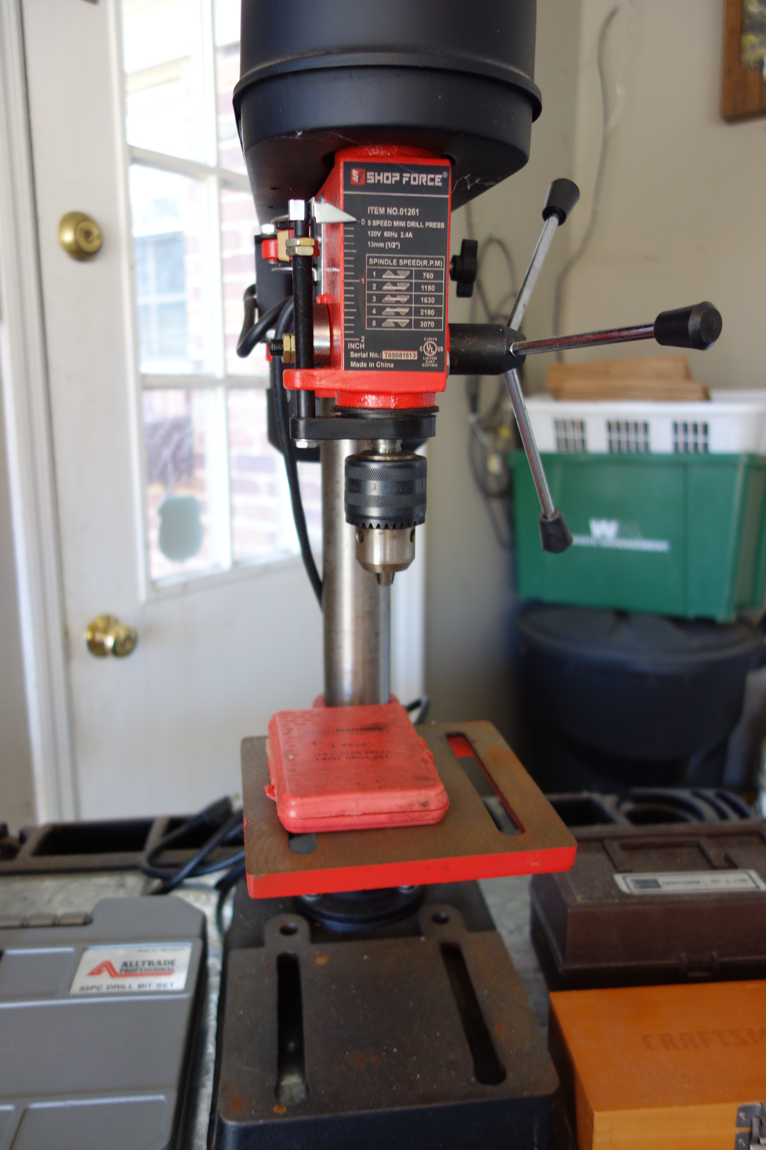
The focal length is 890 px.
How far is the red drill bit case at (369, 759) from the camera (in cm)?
50.4
